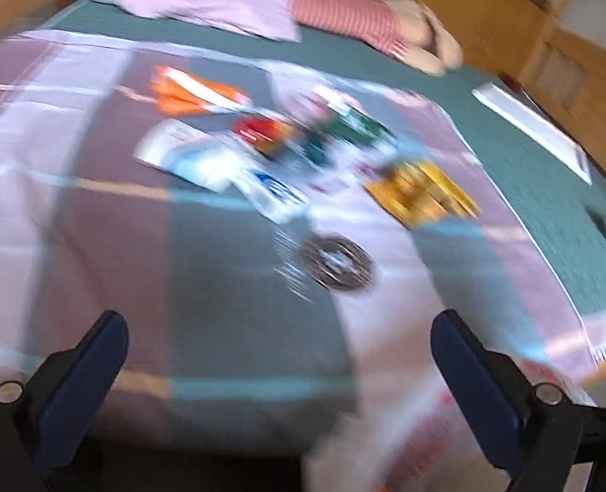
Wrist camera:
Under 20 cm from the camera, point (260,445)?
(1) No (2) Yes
1
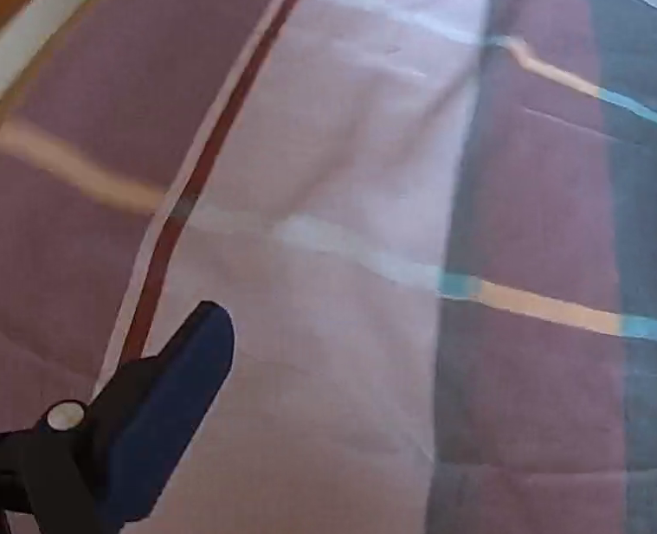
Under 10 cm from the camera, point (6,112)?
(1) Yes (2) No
2
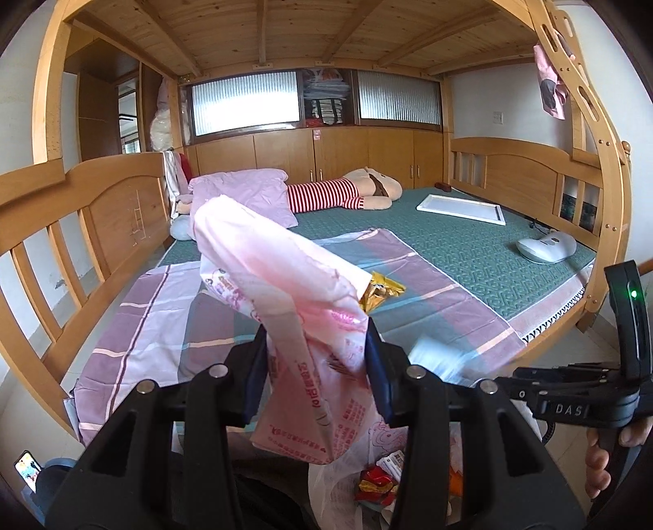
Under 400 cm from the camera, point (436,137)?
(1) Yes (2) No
1
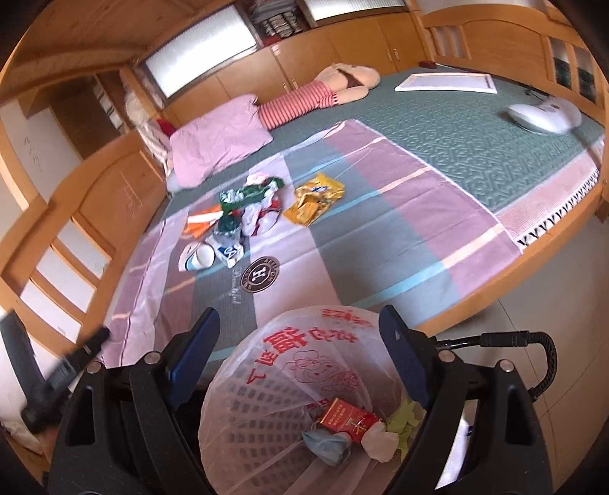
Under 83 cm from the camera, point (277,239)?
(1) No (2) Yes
2
